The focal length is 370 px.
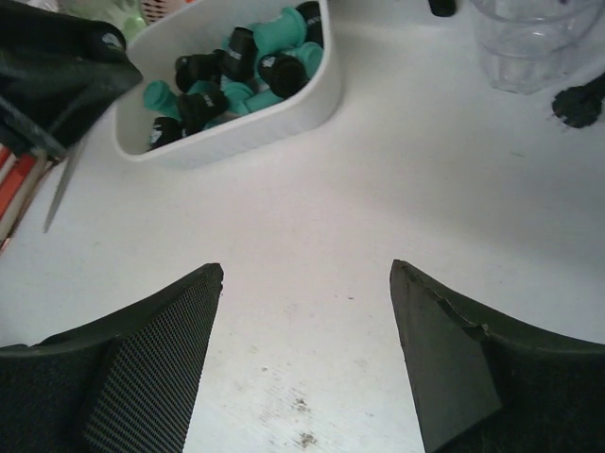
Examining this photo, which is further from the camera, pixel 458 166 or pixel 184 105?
pixel 184 105

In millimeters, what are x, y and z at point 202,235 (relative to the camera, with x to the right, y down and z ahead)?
(-106, 7, 382)

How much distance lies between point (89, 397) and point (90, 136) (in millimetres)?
539

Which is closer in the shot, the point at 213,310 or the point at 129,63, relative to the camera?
the point at 213,310

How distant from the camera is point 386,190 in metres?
0.312

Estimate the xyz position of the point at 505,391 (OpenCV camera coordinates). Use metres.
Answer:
(0.035, 0.029, 0.065)

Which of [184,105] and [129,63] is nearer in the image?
[129,63]

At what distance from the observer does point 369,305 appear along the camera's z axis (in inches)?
11.67

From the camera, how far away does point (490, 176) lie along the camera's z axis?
28.1 centimetres

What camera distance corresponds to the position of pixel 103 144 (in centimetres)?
48.9

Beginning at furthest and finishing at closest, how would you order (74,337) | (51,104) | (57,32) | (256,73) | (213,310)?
1. (256,73)
2. (57,32)
3. (51,104)
4. (213,310)
5. (74,337)

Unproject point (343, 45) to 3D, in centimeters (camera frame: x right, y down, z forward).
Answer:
(3.8, -18.1, 36.4)

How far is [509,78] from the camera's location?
27.3cm

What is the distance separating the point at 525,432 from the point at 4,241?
666 millimetres

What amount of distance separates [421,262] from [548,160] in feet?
0.384

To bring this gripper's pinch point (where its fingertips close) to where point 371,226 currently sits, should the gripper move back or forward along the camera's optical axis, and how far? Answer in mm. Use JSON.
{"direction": "forward", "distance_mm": 162}

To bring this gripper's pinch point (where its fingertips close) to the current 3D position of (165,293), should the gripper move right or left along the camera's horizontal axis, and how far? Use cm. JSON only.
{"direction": "left", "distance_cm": 3.5}

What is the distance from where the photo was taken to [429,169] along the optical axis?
0.301 m

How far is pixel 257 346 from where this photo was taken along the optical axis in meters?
0.327

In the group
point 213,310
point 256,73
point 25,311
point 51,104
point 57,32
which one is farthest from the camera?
point 25,311

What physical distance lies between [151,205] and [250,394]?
23.8 cm

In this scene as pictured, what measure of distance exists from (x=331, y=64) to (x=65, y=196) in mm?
408

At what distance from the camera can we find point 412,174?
0.306 meters

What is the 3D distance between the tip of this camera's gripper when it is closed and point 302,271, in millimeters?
179

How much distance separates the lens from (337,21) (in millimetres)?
374

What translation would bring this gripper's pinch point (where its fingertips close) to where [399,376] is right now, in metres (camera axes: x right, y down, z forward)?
(0.076, 0.092, 0.126)

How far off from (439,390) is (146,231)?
388mm
